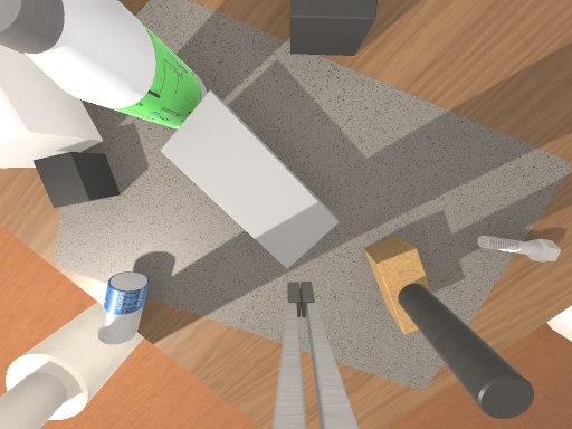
1. What advance is still needed to bring the fingertips level with the box at (248, 181)? Tell me briefly.
About 0.065 m along the axis.
2. What advance is still needed to bring the fingertips level with the surface at (364, 417)? Tell me briefly.
About 0.038 m along the axis.
3. What advance is still needed to bring the fingertips level with the battery at (123, 307)? Tell me briefly.
About 0.056 m along the axis.
4. What advance is still needed to bring the fingertips level with the box at (397, 274)? Tell me briefly.
About 0.049 m along the axis.
5. What advance is still needed to bring the fingertips level with the block at (76, 178)? Tell me briefly.
About 0.080 m along the axis.
